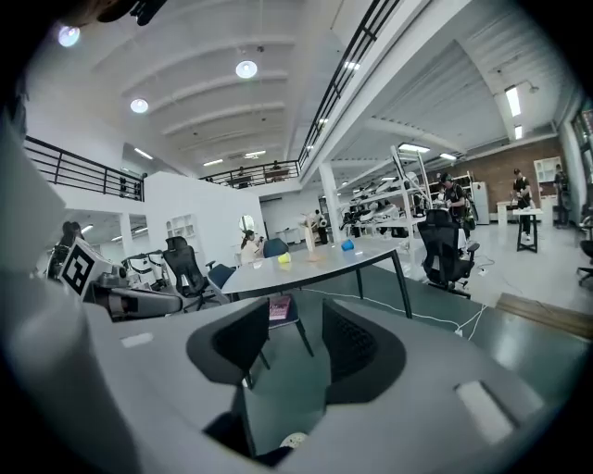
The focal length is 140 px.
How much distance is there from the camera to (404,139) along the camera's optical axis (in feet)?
8.987

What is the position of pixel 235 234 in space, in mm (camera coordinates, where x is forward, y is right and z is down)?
(3961, -1804, 111)

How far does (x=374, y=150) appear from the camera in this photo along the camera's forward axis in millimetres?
3481

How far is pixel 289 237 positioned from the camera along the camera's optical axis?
653.4 cm

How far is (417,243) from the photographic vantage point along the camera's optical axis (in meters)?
1.707

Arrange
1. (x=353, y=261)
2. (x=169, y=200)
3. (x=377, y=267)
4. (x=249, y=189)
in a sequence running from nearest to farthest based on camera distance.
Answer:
1. (x=353, y=261)
2. (x=377, y=267)
3. (x=169, y=200)
4. (x=249, y=189)

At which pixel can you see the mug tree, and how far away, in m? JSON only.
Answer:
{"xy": [309, 243], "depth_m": 1.245}

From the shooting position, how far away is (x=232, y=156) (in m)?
7.506

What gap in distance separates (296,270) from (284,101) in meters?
7.039

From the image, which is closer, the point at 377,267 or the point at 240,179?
the point at 377,267

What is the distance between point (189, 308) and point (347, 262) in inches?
100.30

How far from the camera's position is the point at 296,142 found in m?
6.450

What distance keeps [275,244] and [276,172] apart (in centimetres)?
460.9

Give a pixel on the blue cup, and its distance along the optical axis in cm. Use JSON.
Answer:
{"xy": [346, 245], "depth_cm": 100.5}

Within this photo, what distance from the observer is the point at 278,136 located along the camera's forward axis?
7065 millimetres

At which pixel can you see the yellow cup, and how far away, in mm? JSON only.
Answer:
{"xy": [284, 258], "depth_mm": 1016}

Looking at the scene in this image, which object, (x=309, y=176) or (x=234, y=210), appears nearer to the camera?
(x=234, y=210)

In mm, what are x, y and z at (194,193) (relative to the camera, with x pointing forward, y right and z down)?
(3683, -3156, -1168)

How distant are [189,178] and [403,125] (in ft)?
19.308

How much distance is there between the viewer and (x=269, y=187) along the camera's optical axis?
18.020 ft
